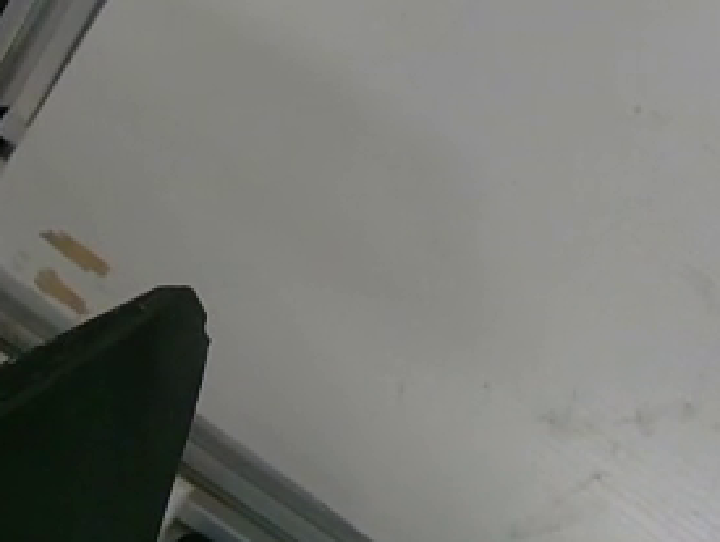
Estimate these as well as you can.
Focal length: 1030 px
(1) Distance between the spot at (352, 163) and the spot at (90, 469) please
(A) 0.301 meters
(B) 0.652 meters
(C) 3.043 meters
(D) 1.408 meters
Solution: (A) 0.301 meters
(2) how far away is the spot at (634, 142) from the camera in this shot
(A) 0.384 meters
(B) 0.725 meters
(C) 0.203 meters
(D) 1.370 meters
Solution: (A) 0.384 meters
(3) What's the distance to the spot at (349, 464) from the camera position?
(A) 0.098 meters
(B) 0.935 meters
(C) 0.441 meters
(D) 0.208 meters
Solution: (C) 0.441 meters
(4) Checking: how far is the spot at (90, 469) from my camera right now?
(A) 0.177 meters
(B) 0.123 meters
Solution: (B) 0.123 meters
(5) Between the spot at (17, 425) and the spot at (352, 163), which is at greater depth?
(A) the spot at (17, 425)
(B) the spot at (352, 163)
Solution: (B) the spot at (352, 163)
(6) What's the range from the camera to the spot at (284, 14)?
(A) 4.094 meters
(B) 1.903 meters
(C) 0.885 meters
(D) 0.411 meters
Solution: (D) 0.411 meters
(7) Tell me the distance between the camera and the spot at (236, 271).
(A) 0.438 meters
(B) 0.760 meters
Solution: (A) 0.438 meters
